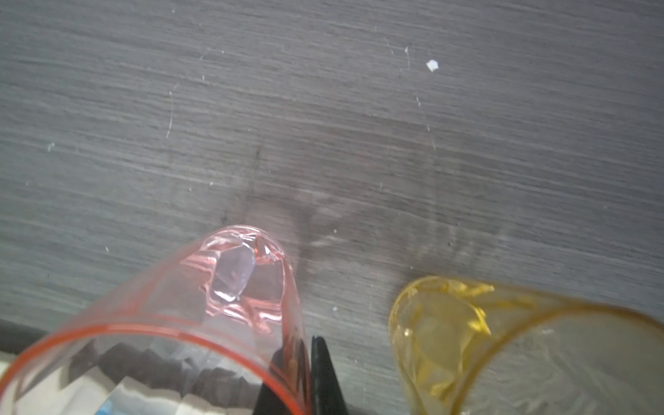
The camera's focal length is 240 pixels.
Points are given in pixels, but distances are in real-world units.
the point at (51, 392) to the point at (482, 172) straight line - 29.3 cm.
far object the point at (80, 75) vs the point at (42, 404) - The point at (80, 75).
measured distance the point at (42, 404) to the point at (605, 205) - 36.4 cm.
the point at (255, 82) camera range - 16.2 cm.
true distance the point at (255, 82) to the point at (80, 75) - 11.9 cm.
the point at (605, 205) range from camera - 17.0 cm.
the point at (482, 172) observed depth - 16.8 cm.
